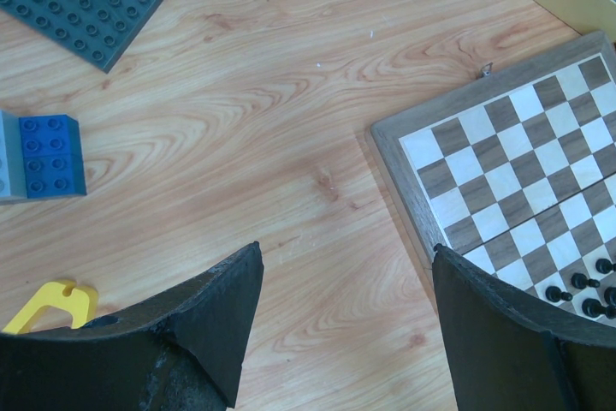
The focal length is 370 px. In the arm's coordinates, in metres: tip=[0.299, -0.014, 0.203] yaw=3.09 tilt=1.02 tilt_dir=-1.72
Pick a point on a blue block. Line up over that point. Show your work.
Blue block: at (55, 171)
Where the gripper would land: (314, 252)
Offset right in the picture ≈ -0.205 m
Offset up in the picture ≈ 0.060 m
Picture right, in the arm's axes = (cos(yaw), sin(yaw)) = (cos(3.09), sin(3.09)) = (-0.999, 0.052)
Picture up, in the arm's axes = (-sin(yaw), cos(yaw)) = (-0.052, -0.999)
Move = offset right * picture right + offset up * picture up = -0.205 * (-0.999, 0.052) + 0.060 * (-0.052, -0.999) = (0.202, -0.071) m
Goal = tip + move = (0.299, -0.014) + (0.202, -0.071) = (0.501, -0.085) m
Length of the move = sqrt(0.202^2 + (-0.071)^2) = 0.214 m
Lined up to begin with (within 0.02 m)? 0.214 >= 0.02, so no
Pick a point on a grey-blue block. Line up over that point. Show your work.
Grey-blue block: at (2, 162)
Where the gripper would land: (314, 252)
Offset right in the picture ≈ -0.228 m
Offset up in the picture ≈ 0.061 m
Picture right, in the arm's axes = (cos(yaw), sin(yaw)) = (cos(3.09), sin(3.09)) = (-0.999, 0.052)
Picture up, in the arm's axes = (-sin(yaw), cos(yaw)) = (-0.052, -0.999)
Move = offset right * picture right + offset up * picture up = -0.228 * (-0.999, 0.052) + 0.061 * (-0.052, -0.999) = (0.225, -0.073) m
Goal = tip + move = (0.299, -0.014) + (0.225, -0.073) = (0.524, -0.087) m
Length of the move = sqrt(0.225^2 + (-0.073)^2) = 0.237 m
Lined up to begin with (within 0.02 m)? 0.237 >= 0.02, so no
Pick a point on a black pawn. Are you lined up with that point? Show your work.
Black pawn: at (582, 282)
Where the gripper would land: (314, 252)
Offset right in the picture ≈ 0.262 m
Offset up in the picture ≈ -0.027 m
Picture right, in the arm's axes = (cos(yaw), sin(yaw)) = (cos(3.09), sin(3.09)) = (-0.999, 0.052)
Picture up, in the arm's axes = (-sin(yaw), cos(yaw)) = (-0.052, -0.999)
Move = offset right * picture right + offset up * picture up = 0.262 * (-0.999, 0.052) + (-0.027) * (-0.052, -0.999) = (-0.260, 0.041) m
Goal = tip + move = (0.299, -0.014) + (-0.260, 0.041) = (0.039, 0.027) m
Length of the move = sqrt((-0.260)^2 + 0.041^2) = 0.263 m
Lined up (within 0.02 m)? 0.263 >= 0.02, so no
